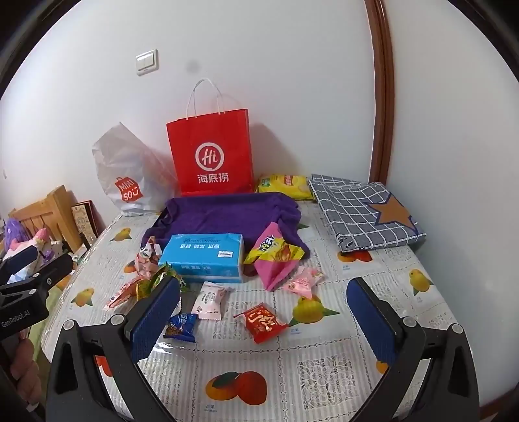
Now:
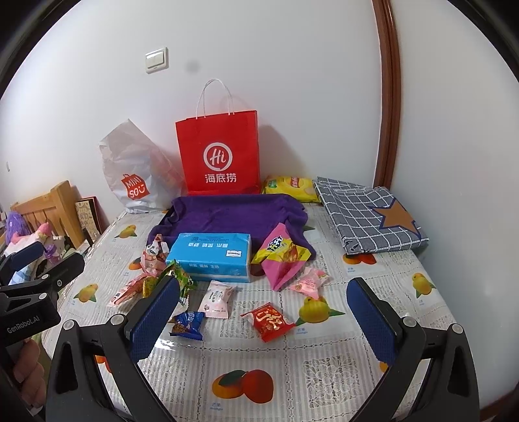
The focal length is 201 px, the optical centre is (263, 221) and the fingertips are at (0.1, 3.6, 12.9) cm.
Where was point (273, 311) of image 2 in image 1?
[265, 312]
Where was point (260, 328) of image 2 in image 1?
[253, 329]
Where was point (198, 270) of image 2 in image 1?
[190, 271]
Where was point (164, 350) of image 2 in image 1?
[159, 353]
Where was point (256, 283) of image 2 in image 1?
[249, 283]
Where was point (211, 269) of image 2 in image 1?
[203, 270]
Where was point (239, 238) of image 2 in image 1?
[231, 238]
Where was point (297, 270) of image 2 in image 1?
[290, 270]
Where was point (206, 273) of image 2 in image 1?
[198, 274]
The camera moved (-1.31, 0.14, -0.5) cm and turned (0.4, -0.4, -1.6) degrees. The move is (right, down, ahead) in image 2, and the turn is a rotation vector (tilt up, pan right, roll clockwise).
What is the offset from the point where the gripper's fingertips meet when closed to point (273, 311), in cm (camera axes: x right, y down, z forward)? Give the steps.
Match in image 1: (265, 312)
Lens distortion: small
With the camera's turn undone = (265, 312) rotated by (-0.4, 0.4, 1.6) degrees = (264, 314)
Disparity in x = 264 − 273 = -9 px, too small to triangulate
Depth ≈ 28.6 cm
Right of the camera ≈ 1.5 cm
Down from the camera ≈ 13.9 cm
From the fingertips = (right, down, depth) − fingertips = (1.5, 13.9, 28.6) − (0.1, 3.6, 12.9) = (1.4, 10.3, 15.7) cm
Between the fingers? no
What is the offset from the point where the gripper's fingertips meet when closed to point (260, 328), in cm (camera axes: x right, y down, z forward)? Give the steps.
Match in image 1: (253, 329)
Lens distortion: too large to triangulate
Depth ≈ 26.4 cm
Right of the camera ≈ -0.4 cm
Down from the camera ≈ 15.7 cm
From the fingertips = (right, down, depth) − fingertips = (-0.4, 15.7, 26.4) − (0.1, 3.6, 12.9) = (-0.5, 12.1, 13.5) cm
Between the fingers? no
